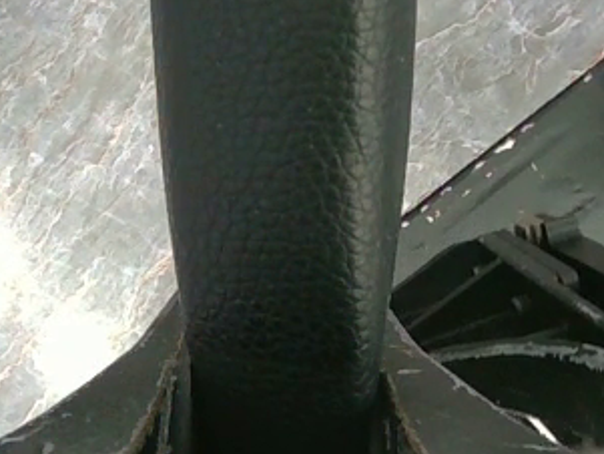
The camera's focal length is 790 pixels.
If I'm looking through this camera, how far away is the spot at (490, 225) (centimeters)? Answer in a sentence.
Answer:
The spot at (490, 225) is at a depth of 44.6 cm.
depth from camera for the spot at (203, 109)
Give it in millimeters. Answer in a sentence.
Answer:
Along the camera's viewing axis, the spot at (203, 109) is 88 mm out.
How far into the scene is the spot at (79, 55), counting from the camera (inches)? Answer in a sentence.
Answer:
The z-distance from the camera to the spot at (79, 55) is 14.7 in.
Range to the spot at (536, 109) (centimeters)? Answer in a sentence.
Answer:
Seen from the camera, the spot at (536, 109) lies at a depth of 44.3 cm.
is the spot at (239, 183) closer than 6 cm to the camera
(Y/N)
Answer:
N.
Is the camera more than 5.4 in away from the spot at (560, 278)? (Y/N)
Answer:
Y.
